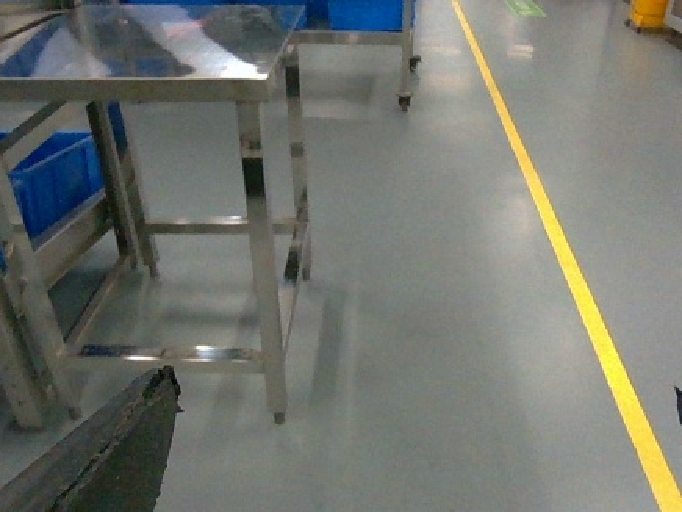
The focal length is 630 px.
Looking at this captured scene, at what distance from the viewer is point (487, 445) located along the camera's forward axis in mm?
1338

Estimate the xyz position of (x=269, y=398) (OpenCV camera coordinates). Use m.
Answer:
(-0.150, 0.303, 1.351)

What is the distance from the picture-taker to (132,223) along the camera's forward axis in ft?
5.882

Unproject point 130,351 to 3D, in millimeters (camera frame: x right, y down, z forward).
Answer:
(-438, 200, 1339)

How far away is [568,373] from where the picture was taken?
152.1 cm

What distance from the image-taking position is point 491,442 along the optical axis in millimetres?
1342

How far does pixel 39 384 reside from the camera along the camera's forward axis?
4.505 feet

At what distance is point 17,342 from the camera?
128.8cm

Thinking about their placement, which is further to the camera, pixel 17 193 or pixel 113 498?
pixel 17 193

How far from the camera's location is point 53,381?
1358 mm

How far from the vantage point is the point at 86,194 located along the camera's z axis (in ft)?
6.009

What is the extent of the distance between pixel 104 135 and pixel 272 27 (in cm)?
62.2

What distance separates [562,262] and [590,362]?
0.472 metres

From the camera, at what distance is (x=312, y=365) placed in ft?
5.136

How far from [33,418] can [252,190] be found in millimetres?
744

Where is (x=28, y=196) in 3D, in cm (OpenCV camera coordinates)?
(-74.8, -14.4, 153.9)

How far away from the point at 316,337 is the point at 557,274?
2.529 feet

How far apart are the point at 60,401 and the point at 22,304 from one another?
0.256 metres

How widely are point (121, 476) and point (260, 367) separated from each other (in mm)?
1256
